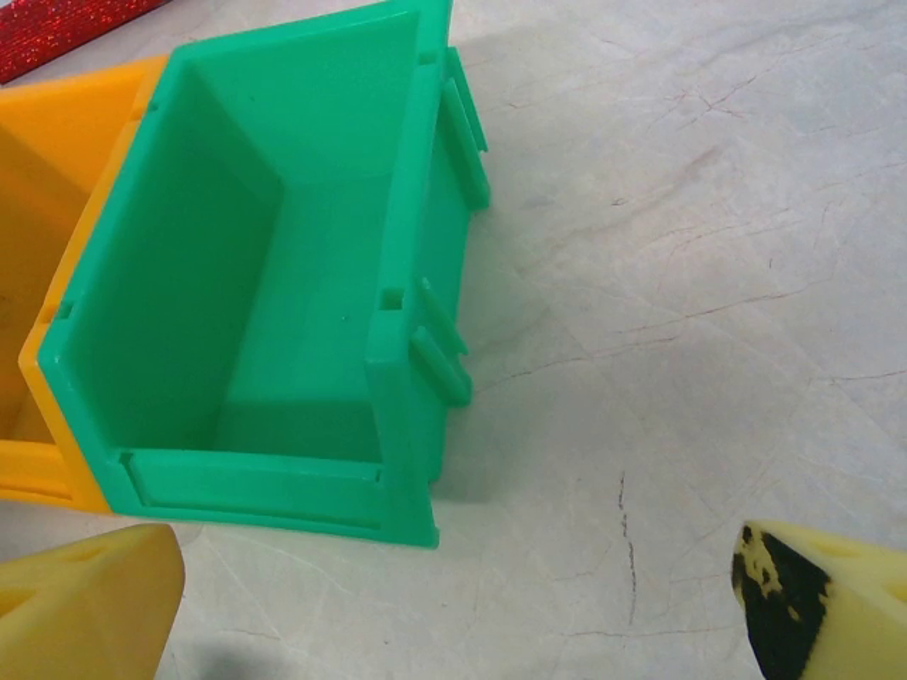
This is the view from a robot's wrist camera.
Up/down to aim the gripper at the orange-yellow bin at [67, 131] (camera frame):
Up
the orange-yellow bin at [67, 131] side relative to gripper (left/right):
Left
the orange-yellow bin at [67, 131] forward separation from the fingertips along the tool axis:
211 millimetres
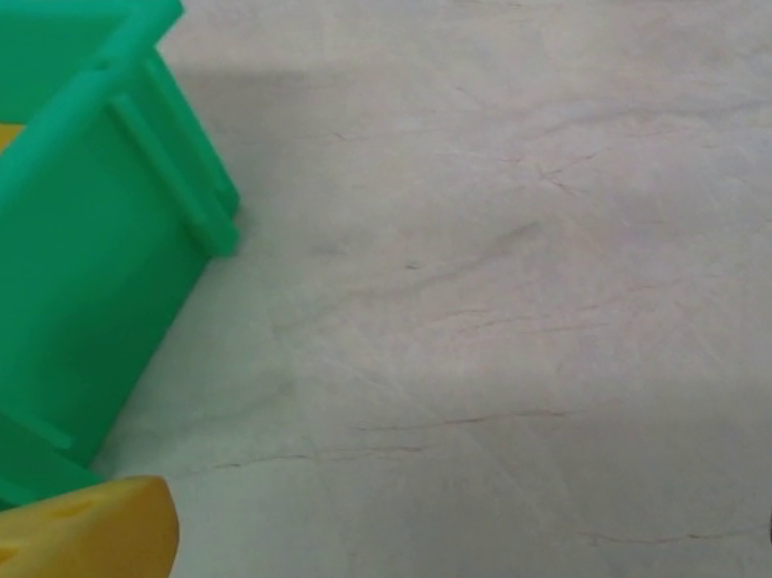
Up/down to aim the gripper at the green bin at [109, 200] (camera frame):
Up
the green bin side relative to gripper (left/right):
Left
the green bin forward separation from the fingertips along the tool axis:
86 millimetres
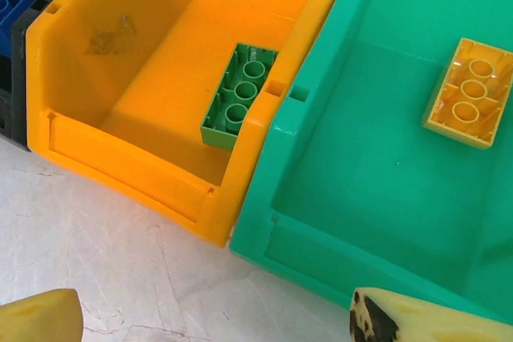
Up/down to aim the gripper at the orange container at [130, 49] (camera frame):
Up
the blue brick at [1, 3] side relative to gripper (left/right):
Left
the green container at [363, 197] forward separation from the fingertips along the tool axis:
110 millimetres
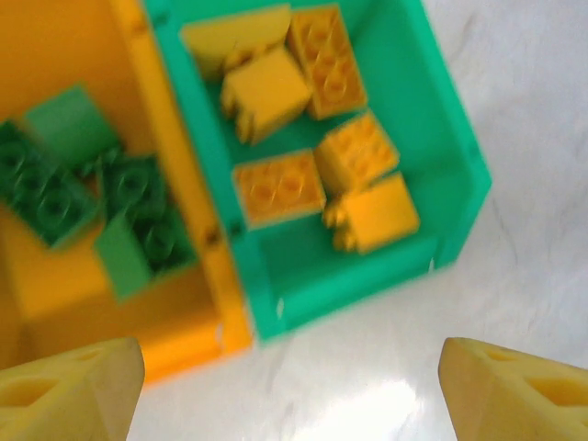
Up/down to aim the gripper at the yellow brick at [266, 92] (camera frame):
Up
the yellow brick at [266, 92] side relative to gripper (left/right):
Left
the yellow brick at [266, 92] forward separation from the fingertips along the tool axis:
135 millimetres
